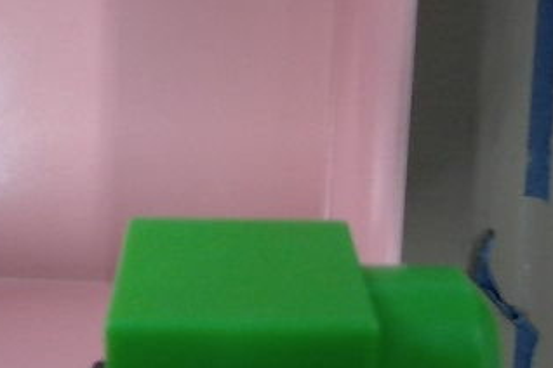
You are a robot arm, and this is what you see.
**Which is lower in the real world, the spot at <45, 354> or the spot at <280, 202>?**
The spot at <280, 202>.

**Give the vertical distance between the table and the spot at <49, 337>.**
4.8 centimetres.

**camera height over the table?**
32.6 centimetres.

